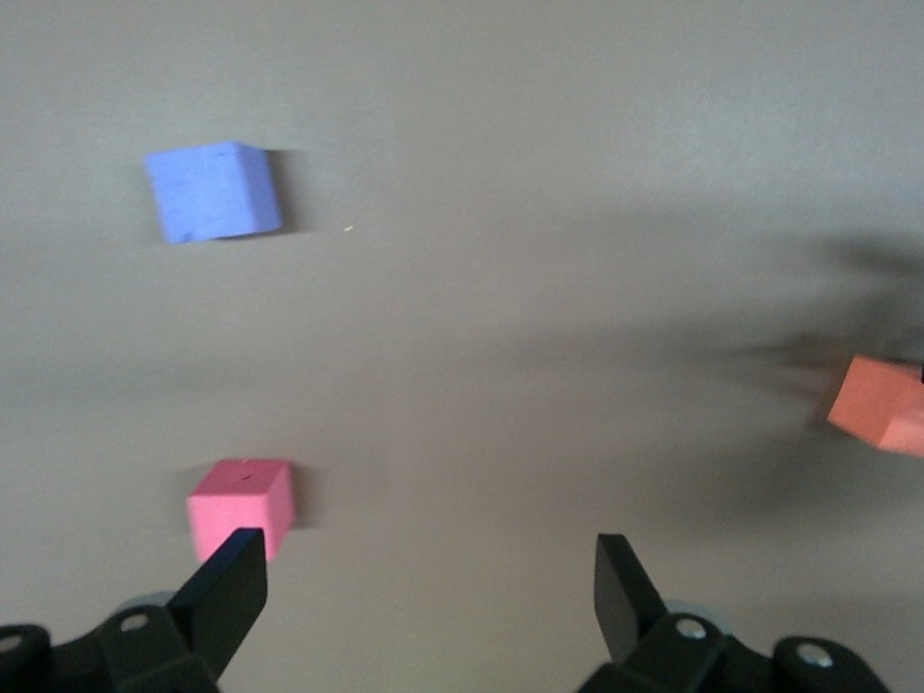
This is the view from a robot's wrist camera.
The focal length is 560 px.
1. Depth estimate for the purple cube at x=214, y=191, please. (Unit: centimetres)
36.6 centimetres
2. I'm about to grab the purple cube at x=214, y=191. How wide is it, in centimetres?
8.3 centimetres
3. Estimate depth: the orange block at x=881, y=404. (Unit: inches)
17.3 inches
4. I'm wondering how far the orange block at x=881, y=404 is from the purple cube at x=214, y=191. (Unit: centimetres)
52.1 centimetres
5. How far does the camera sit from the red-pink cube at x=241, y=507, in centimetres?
43.2 centimetres
